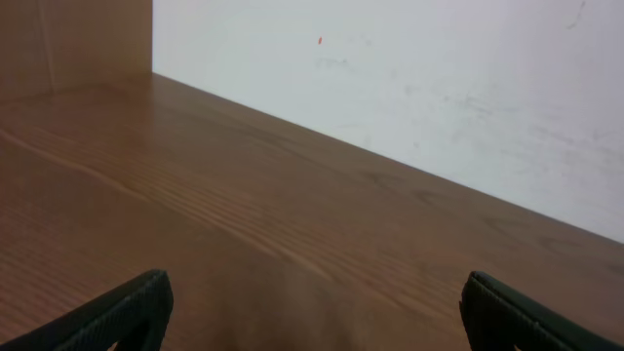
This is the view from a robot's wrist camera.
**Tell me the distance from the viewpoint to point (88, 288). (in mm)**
254

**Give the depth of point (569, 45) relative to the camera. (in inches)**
18.5

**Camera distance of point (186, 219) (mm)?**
347

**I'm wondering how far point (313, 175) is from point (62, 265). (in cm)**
32.5

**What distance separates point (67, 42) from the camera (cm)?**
50.4

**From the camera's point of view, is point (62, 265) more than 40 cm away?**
no

